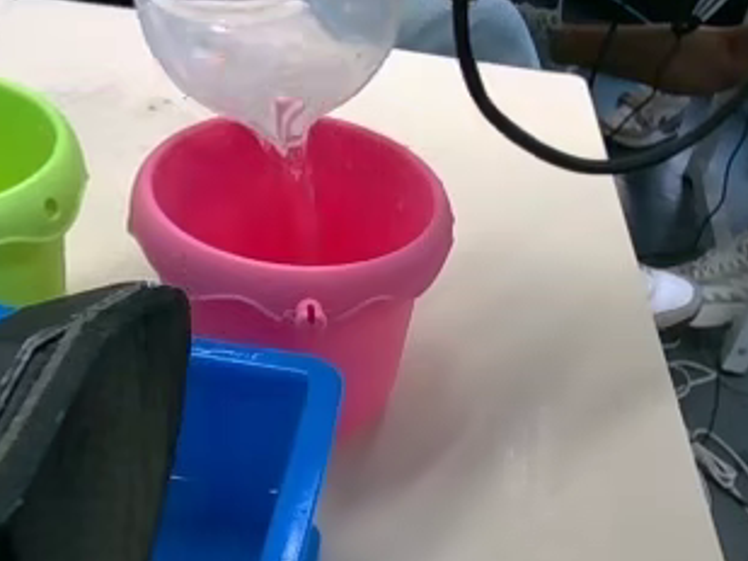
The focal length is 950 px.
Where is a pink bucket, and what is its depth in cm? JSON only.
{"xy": [219, 204], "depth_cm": 34.4}
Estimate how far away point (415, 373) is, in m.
0.398
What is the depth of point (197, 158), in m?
0.332
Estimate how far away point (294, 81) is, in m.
0.301
